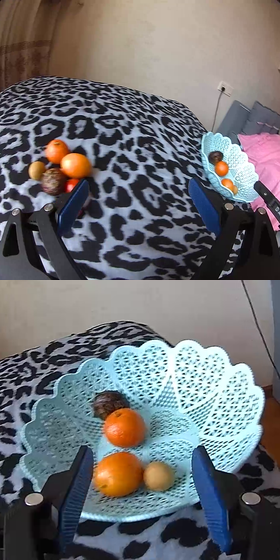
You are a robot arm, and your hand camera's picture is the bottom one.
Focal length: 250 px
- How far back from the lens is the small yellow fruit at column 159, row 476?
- The camera is 0.184 meters from the small yellow fruit at column 159, row 476.
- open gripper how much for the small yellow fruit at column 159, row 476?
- Something like 0.025 meters.
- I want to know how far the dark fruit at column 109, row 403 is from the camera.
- The dark fruit at column 109, row 403 sits about 0.248 meters away.
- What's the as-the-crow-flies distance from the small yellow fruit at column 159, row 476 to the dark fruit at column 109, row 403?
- Straight line: 0.096 meters.
